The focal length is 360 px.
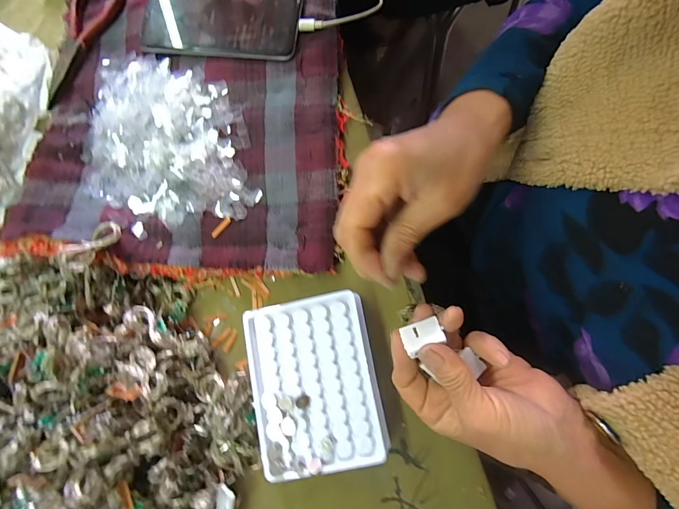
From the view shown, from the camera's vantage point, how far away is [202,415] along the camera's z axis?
11.93 inches

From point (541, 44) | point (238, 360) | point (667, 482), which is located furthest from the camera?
point (238, 360)

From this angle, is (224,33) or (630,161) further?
(224,33)

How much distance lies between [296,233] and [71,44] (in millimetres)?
314

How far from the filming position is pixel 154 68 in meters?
0.37

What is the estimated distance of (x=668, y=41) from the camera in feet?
0.62

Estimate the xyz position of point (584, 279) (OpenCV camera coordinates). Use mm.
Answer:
(176, 18, 248)

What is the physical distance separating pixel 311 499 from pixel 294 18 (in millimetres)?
437

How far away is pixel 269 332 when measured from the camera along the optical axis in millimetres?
299

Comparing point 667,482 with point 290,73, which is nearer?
point 667,482

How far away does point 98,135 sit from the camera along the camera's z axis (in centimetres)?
36.0

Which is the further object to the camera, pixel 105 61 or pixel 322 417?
pixel 105 61

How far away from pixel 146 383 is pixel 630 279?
0.35m

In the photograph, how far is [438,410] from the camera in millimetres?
248

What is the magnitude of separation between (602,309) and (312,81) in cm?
31.2

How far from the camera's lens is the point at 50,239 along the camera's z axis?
307mm

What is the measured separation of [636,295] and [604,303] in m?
0.02

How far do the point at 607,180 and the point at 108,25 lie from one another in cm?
48.5

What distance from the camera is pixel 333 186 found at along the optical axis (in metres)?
0.33

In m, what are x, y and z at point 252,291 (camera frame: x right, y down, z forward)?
(-0.080, 0.034, 0.337)

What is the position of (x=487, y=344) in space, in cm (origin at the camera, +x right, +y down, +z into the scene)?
(9.9, 6.0, 23.3)

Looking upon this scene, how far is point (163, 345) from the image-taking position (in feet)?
0.97

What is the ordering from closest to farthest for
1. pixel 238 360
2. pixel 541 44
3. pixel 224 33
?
pixel 541 44 < pixel 238 360 < pixel 224 33
